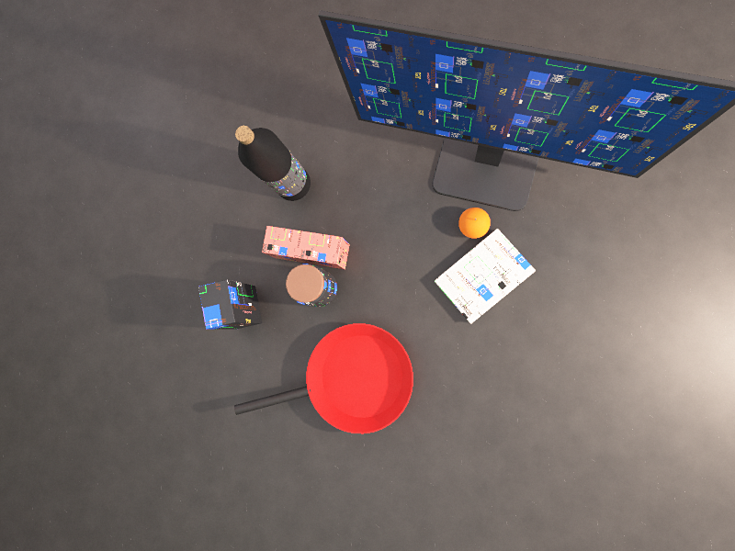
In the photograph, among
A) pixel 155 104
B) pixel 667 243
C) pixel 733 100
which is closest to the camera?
pixel 733 100

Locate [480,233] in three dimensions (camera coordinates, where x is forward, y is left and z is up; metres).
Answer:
(1.068, -0.249, 0.092)

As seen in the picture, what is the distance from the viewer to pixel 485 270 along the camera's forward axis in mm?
1077

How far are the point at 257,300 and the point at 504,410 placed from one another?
621mm

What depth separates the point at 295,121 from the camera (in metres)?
1.210

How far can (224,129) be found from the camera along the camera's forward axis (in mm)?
1235

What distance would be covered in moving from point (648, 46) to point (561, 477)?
98.2 cm

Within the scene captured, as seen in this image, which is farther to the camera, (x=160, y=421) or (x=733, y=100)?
(x=160, y=421)

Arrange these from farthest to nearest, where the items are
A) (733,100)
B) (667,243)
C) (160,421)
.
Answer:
1. (160,421)
2. (667,243)
3. (733,100)

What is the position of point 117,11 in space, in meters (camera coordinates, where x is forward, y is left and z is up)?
(1.320, 0.680, 0.717)

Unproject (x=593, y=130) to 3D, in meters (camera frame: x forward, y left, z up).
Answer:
(0.806, -0.374, 0.240)

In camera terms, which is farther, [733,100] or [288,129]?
[288,129]

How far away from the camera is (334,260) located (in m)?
1.059

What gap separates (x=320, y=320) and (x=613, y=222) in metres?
0.697

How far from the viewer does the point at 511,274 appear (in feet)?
3.503

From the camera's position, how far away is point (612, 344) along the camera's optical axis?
41.28 inches

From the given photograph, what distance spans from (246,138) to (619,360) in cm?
89.0

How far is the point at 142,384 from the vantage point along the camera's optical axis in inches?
46.96

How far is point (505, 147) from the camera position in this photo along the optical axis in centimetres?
97.0

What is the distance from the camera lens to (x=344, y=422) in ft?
3.559

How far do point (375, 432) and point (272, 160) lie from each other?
2.083ft

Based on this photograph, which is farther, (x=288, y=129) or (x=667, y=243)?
(x=288, y=129)

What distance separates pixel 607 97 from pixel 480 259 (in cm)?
45.1
